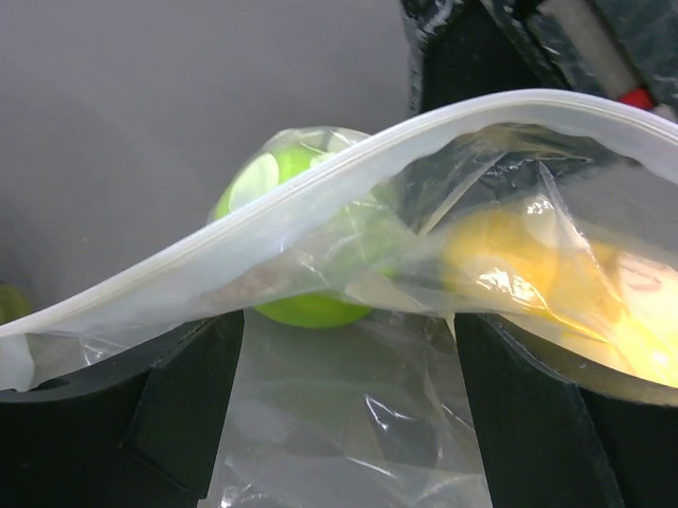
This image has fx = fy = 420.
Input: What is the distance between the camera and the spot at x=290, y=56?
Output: 27.5 cm
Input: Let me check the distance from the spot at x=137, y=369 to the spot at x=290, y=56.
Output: 24.7 cm
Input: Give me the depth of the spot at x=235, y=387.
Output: 21.3 cm
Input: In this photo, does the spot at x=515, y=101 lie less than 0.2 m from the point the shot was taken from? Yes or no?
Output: yes
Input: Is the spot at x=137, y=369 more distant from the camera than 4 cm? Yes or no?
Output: yes
